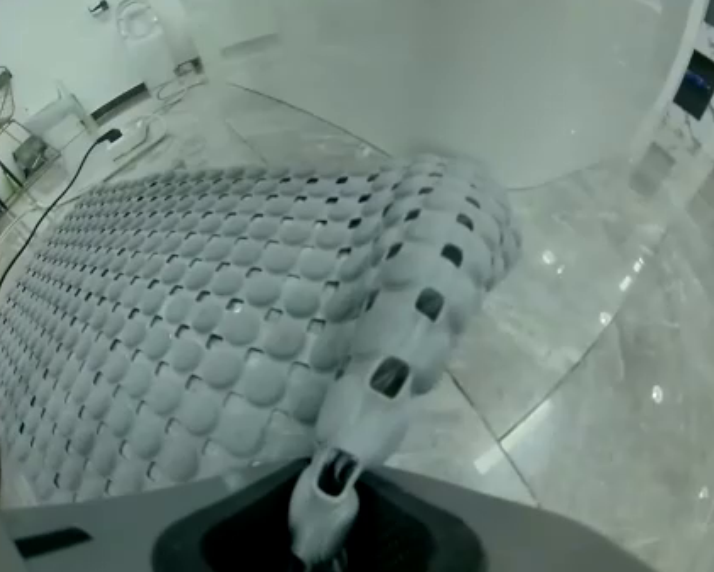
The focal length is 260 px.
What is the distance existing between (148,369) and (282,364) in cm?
9.2

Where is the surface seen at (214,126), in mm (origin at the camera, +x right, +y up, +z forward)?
(-240, 293, 393)

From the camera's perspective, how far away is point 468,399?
0.113 meters

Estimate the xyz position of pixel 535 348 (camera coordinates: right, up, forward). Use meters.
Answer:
(0.102, -0.031, 0.129)

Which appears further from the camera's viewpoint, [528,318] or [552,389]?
[528,318]

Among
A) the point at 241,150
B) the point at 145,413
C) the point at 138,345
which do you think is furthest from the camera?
the point at 241,150

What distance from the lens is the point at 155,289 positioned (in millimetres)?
164

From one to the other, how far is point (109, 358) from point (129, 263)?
0.322ft

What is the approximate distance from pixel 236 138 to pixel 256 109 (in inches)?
5.34

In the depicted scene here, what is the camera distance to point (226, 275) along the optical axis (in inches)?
6.51

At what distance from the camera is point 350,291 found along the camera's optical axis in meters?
0.152

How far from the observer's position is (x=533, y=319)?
0.456 ft

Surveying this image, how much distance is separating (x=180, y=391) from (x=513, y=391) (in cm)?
18.2

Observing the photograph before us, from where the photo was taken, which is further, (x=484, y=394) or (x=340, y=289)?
(x=340, y=289)

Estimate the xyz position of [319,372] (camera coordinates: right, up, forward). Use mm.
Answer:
(-19, -44, 124)

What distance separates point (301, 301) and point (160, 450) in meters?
0.118

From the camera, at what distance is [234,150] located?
30.6 centimetres

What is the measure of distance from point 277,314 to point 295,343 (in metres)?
0.023

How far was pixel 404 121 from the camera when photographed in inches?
8.56

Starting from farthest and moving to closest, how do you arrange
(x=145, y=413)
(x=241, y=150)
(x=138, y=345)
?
(x=241, y=150)
(x=138, y=345)
(x=145, y=413)

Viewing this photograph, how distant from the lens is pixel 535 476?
0.090 metres

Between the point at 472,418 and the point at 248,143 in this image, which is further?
the point at 248,143

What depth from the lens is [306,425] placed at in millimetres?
105
